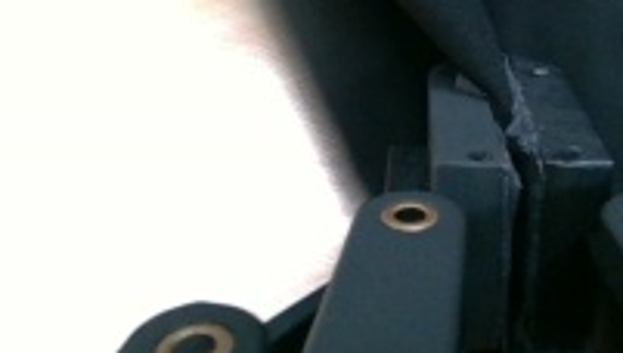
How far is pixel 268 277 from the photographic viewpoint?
0.362 feet

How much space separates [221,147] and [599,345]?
0.221ft

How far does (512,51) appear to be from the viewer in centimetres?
11.2

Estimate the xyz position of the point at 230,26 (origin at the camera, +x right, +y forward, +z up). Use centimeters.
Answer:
(-1.3, 11.3, 2.5)

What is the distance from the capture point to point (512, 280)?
0.081 metres

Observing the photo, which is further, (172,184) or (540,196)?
(172,184)

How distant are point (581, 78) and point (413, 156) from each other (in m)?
0.040

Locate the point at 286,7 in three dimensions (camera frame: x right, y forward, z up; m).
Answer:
(-0.004, 0.109, 0.027)

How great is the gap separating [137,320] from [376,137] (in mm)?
44

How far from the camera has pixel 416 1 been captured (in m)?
0.100

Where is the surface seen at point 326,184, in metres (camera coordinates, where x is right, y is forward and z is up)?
(0.003, 0.103, -0.001)

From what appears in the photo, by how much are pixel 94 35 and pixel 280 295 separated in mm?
54

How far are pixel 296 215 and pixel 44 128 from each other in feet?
0.138

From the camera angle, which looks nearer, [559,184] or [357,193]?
[559,184]

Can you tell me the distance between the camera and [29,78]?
0.116 meters

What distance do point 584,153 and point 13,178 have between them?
0.085 m

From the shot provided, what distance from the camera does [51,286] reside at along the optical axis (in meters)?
0.108

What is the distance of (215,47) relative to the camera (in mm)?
120

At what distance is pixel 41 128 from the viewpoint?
4.50 inches

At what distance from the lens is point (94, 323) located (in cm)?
10.7
